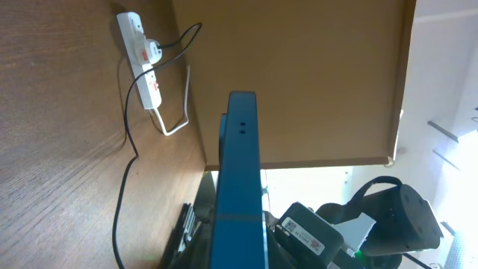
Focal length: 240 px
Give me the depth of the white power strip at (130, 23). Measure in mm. 496
